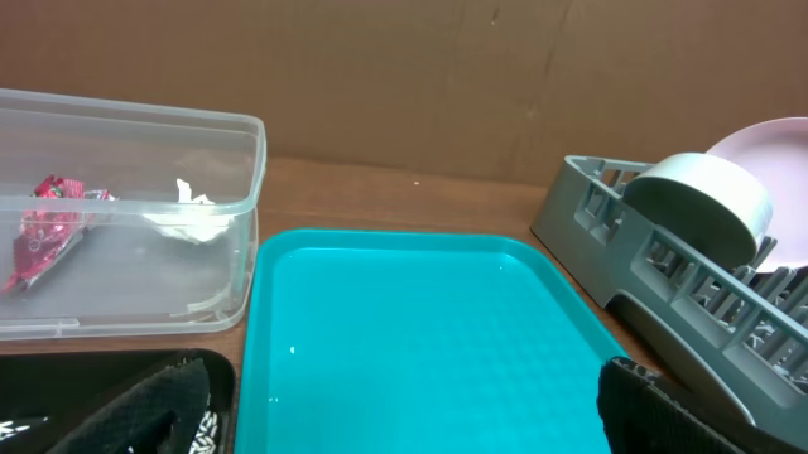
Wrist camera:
How far do I shift left or right to line up with the small white tissue? Use millimeters. Positive means right.
-127
How deep is the red wrapper relative to the fingertips, in the gripper's pointing direction? Use millimeters.
135
In the direction the fingers point, how far is the small white tissue ahead of the jaws? Use millimeters.
154
Estimate the left/right move needed to align the gripper with the teal tray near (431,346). Use millimeters. Positive means right.
21
How far to go forward till I'm level with the teal tray? Use millimeters.
184
